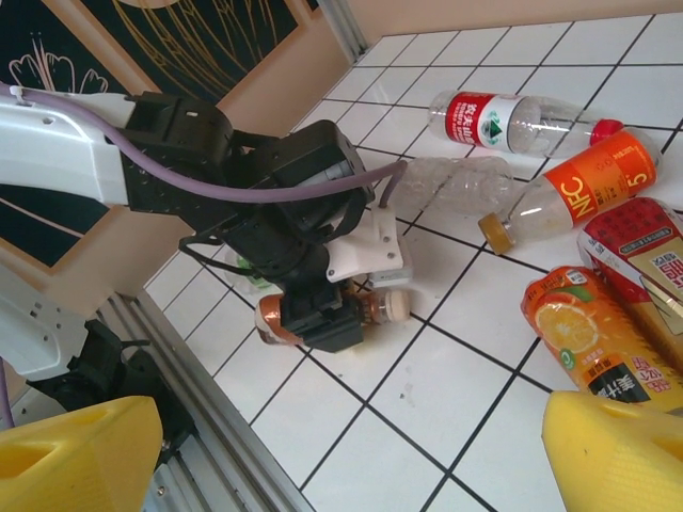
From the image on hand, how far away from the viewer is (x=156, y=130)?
10.36 inches

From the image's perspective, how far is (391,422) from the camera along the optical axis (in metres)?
0.38

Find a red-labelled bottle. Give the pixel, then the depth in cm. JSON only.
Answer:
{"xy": [639, 250], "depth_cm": 29.9}

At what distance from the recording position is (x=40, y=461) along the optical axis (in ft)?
0.21

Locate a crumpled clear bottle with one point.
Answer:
[458,184]

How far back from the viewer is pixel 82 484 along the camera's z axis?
0.222 ft

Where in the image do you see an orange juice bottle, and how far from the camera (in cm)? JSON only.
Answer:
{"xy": [582, 332], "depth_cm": 29.2}

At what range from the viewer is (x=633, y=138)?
0.36 meters

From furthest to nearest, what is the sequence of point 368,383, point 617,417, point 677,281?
point 368,383 > point 677,281 > point 617,417

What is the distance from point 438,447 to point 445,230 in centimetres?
23.7

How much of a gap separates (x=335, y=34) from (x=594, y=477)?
99.3 cm

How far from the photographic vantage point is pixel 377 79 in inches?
30.84

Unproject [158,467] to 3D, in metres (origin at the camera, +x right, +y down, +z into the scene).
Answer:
(-0.208, 0.236, 0.476)

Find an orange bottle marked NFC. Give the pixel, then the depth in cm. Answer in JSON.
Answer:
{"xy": [582, 193], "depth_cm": 36.9}

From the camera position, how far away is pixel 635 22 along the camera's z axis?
1.760 ft

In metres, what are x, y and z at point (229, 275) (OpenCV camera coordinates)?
(-0.169, 0.023, 0.639)

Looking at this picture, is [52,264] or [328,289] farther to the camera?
[52,264]

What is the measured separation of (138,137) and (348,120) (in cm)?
54.1

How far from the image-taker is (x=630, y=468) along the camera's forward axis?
0.07 meters

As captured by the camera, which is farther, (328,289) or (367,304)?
(367,304)

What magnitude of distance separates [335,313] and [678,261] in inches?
10.20
